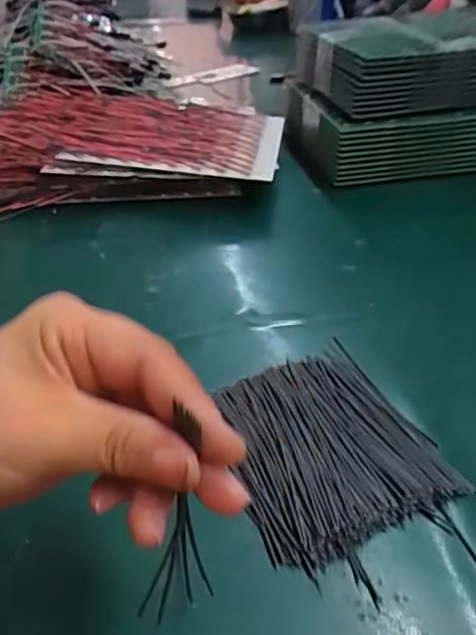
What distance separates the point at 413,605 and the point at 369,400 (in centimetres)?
12.5

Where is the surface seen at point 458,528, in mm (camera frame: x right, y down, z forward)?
(107, 103, 281)

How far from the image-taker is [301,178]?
623mm

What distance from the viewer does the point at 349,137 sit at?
1.974 feet

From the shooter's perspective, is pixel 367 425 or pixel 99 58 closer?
pixel 367 425

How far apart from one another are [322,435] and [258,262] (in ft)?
1.141

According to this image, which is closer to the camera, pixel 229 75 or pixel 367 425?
pixel 367 425

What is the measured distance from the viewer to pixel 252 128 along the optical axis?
71.4cm

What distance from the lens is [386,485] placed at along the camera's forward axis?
0.295m

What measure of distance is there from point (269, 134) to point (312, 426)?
1.489ft

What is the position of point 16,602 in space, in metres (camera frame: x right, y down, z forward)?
(-0.099, 0.128, 0.242)

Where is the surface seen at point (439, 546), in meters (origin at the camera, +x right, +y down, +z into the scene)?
(0.095, 0.109, 0.273)

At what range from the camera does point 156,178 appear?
0.589 m

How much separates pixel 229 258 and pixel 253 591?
16.64 inches

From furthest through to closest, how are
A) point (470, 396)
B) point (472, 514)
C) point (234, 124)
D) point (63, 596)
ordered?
point (234, 124) > point (470, 396) > point (472, 514) > point (63, 596)

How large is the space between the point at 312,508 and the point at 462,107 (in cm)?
49.5

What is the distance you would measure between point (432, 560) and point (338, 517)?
4.6 centimetres

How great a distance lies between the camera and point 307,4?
1277 mm

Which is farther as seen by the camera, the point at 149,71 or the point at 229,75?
the point at 229,75

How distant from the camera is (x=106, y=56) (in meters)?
0.809

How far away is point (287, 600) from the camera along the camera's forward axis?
0.830ft

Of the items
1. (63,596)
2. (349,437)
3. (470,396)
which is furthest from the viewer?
(470,396)

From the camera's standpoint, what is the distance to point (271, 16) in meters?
1.254
